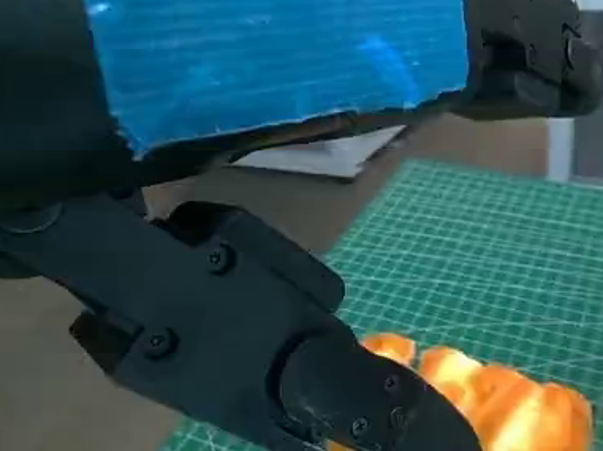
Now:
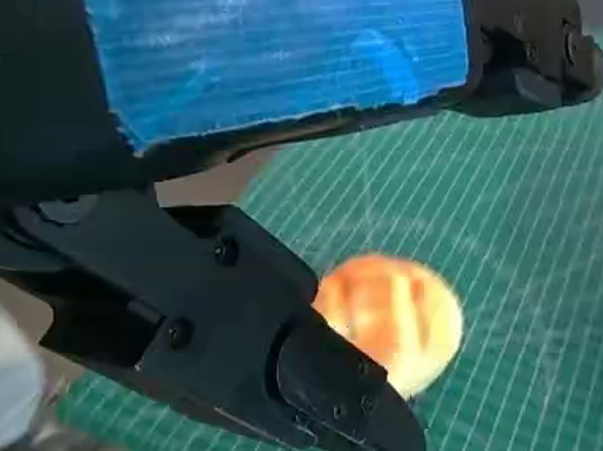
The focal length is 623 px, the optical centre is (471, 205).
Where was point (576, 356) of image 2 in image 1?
out of view
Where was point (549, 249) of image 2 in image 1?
out of view
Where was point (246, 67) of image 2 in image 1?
on the gripper
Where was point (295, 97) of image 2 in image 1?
on the gripper
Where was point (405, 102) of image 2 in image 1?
on the gripper
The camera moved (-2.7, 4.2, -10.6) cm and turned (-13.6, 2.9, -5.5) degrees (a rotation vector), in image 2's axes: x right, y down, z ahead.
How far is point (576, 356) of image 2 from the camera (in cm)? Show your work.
Match in image 1: out of view, so can't triangulate
Depth ≈ 32.4 cm
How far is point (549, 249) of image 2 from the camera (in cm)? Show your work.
Match in image 1: out of view, so can't triangulate
Depth ≈ 36.9 cm
